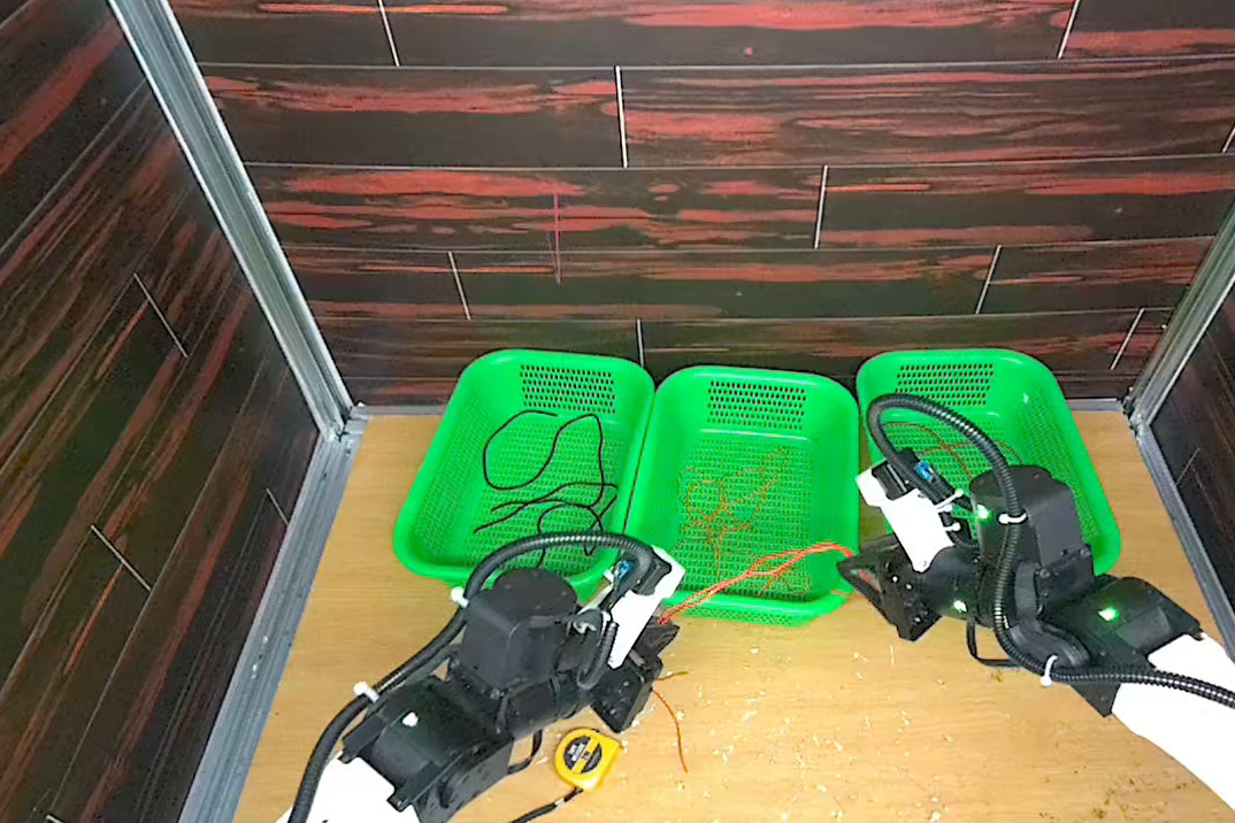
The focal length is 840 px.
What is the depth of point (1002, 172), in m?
0.955
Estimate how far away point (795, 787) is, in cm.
88.5
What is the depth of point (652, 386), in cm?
112.2
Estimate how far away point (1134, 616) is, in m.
0.546
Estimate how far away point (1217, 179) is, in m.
0.971
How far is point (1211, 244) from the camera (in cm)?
103.7
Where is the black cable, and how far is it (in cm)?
(546, 498), 112.0 cm
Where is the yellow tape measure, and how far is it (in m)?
(585, 758), 0.885 m
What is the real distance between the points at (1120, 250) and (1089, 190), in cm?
10.7
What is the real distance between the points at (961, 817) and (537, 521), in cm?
60.7
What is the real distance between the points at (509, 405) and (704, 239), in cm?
37.3
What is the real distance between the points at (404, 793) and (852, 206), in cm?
78.6
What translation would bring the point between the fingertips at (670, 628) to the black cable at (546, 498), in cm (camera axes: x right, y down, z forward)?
-17.8, -11.3, 37.6
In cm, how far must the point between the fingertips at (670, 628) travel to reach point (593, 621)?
10.1
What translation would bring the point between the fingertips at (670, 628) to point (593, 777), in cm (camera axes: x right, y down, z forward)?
-8.5, 17.7, 13.5
